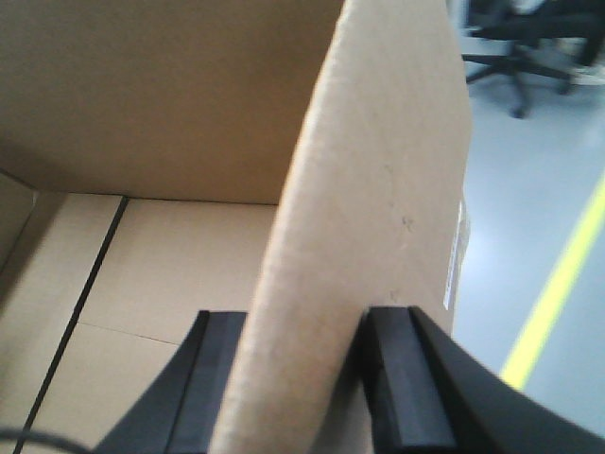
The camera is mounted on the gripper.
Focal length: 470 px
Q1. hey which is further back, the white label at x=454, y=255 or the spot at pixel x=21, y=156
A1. spot at pixel x=21, y=156

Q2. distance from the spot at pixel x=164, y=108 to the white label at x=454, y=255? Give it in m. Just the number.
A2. 0.174

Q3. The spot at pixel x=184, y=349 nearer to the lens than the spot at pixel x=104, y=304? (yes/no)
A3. Yes

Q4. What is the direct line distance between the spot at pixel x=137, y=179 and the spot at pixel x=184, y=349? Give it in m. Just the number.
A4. 0.278

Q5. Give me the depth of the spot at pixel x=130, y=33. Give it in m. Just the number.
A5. 0.211

